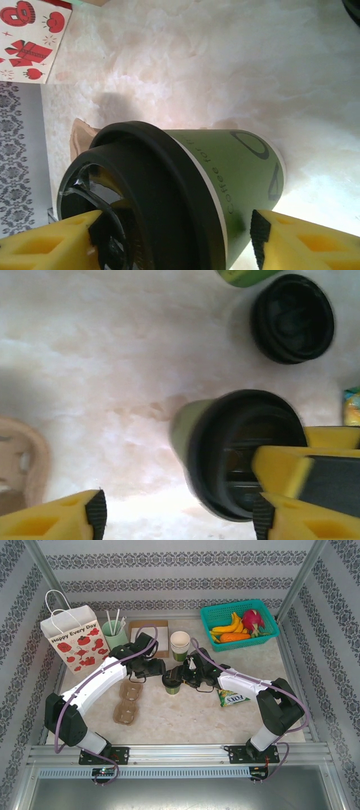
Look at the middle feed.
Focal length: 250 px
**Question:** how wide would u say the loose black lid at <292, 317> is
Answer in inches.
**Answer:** Somewhere near 3.5 inches.

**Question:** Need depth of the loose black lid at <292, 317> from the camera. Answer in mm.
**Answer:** Close to 262 millimeters.

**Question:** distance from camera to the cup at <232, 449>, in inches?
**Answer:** Depth: 5.8 inches.

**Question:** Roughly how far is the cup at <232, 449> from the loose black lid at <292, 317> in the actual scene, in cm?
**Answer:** I'd say 19.1 centimeters.

